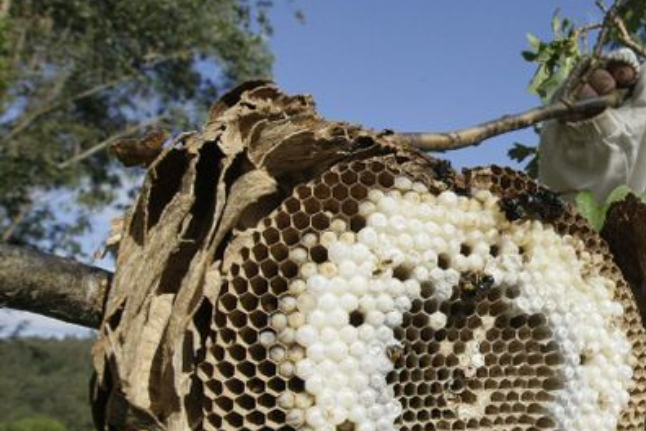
width of the leaf cluster at pixel (552,57) - 0.062 m
estimated depth of the white fabric sleeve at pixel (612,144) - 1.182 m
